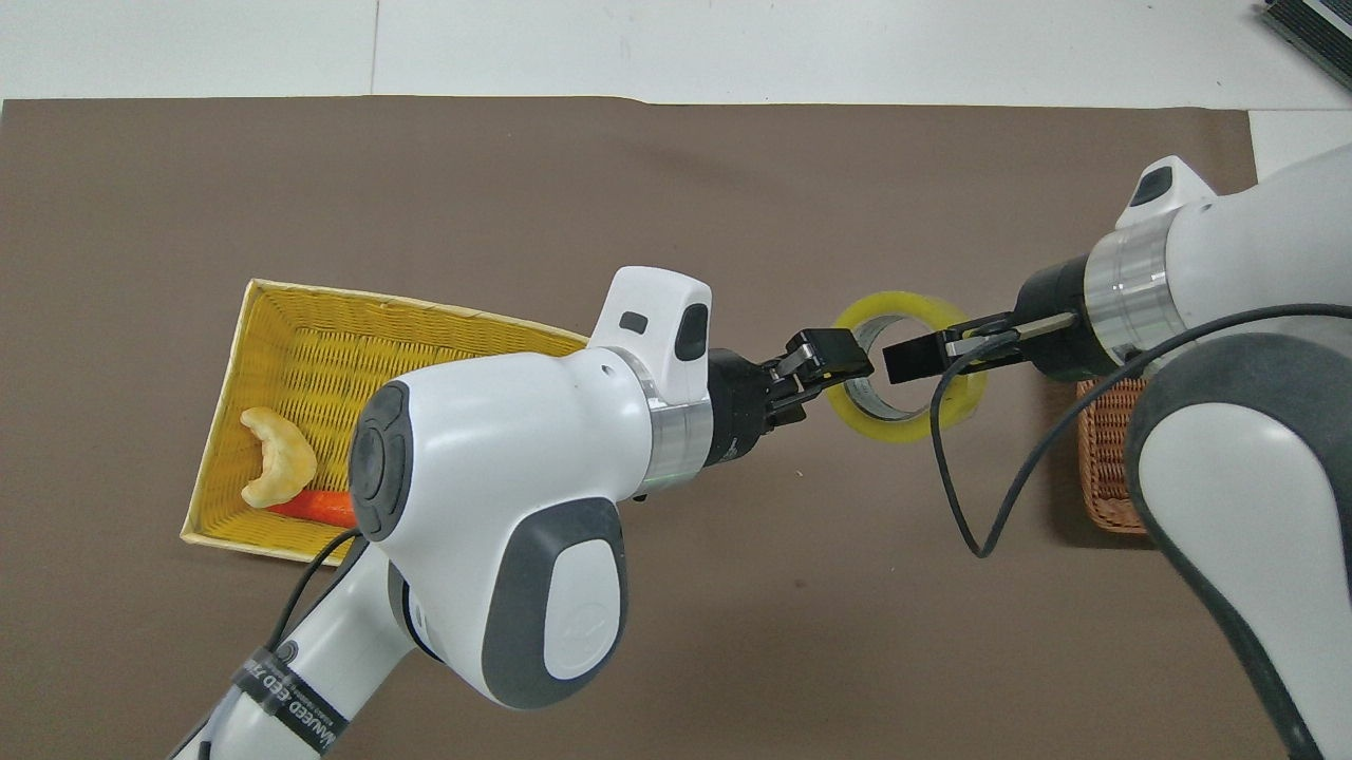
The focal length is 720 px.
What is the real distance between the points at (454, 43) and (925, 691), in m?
0.989
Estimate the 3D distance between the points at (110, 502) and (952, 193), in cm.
108.9
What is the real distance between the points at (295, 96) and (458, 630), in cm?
84.8
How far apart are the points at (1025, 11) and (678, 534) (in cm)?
82.2
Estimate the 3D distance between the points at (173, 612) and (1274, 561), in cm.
99.0
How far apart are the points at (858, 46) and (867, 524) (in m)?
0.617
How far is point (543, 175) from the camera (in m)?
0.920
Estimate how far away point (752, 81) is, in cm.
94.0
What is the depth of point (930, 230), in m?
0.915
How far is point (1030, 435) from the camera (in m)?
0.879
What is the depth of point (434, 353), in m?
0.875
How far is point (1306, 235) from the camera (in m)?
0.305
